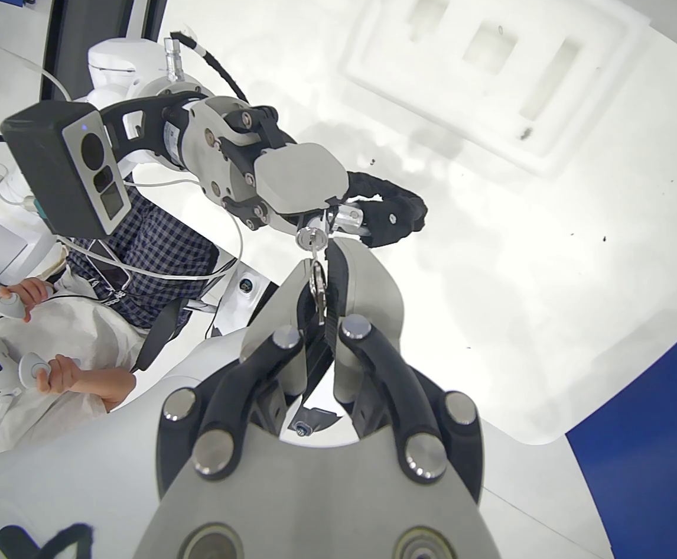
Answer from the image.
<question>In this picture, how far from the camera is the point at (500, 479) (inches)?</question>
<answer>About 51.7 in.</answer>
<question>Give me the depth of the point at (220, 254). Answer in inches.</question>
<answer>About 30.3 in.</answer>
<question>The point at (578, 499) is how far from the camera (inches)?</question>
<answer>About 47.3 in.</answer>
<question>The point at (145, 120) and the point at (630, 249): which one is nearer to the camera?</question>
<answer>The point at (145, 120).</answer>
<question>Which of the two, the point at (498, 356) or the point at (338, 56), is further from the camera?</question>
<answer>The point at (498, 356).</answer>
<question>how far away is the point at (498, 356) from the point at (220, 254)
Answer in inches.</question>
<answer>About 27.1 in.</answer>
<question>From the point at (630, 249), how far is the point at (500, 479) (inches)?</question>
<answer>About 54.8 in.</answer>
